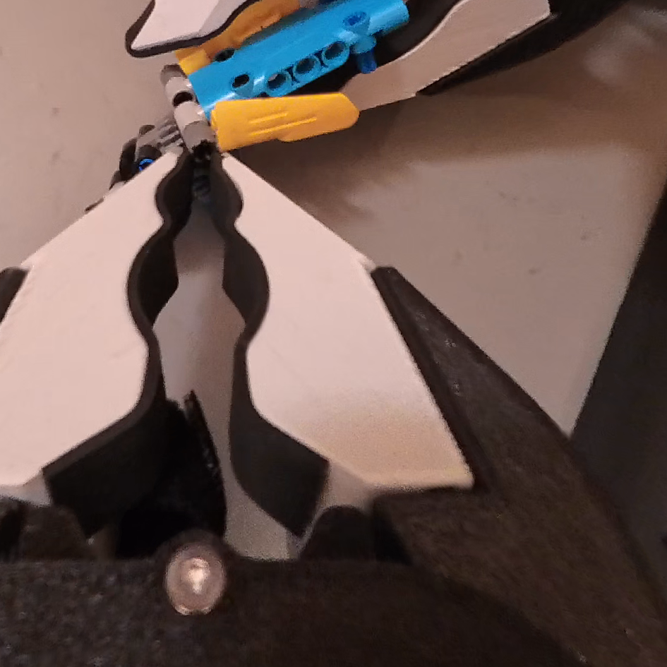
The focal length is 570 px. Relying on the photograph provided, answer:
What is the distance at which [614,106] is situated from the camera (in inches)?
10.09

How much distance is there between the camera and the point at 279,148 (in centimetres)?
19.7

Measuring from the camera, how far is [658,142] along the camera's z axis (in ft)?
0.862

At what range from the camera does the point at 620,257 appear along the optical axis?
24.9 cm

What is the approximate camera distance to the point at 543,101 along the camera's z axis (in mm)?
243

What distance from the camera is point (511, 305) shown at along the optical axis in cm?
22.8

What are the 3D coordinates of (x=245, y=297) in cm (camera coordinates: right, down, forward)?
(-1.7, -0.8, 10.5)

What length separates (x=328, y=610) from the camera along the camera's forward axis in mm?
57

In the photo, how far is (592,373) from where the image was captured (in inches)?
9.40

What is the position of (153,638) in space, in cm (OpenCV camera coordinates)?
(-1.6, 2.5, 5.2)

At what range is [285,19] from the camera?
0.463 ft
